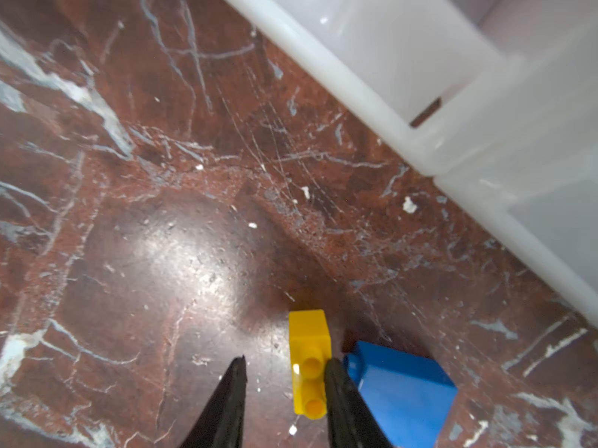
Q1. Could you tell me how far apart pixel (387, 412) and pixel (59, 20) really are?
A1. around 0.189 meters

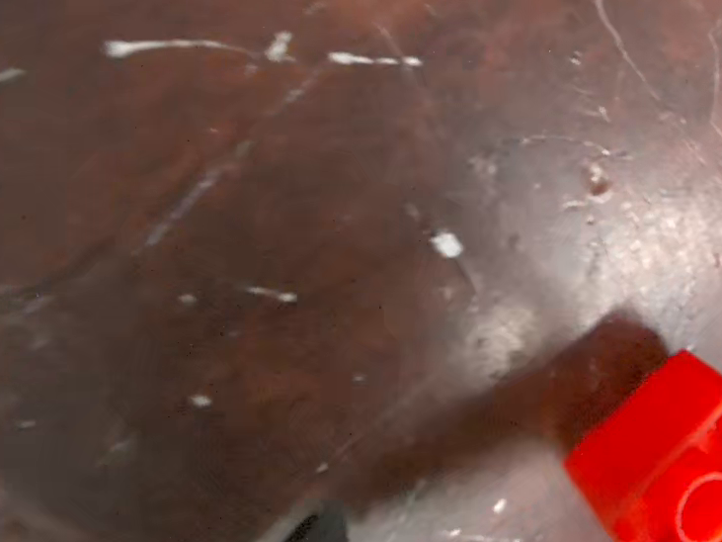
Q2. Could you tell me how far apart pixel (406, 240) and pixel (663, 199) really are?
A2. around 0.050 meters

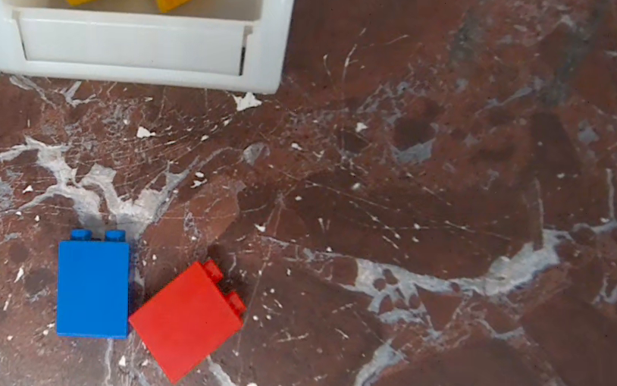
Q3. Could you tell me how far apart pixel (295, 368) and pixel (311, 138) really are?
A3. around 0.095 meters

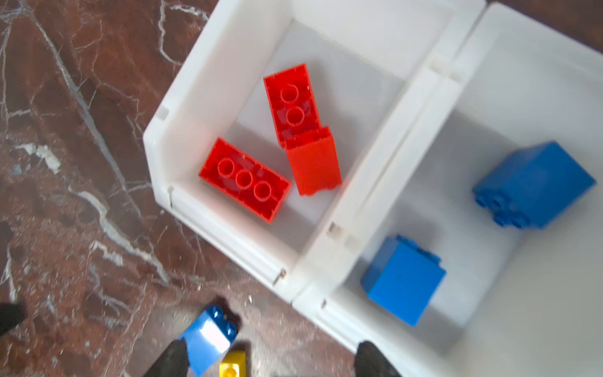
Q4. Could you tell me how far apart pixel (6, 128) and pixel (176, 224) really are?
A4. around 0.199 meters

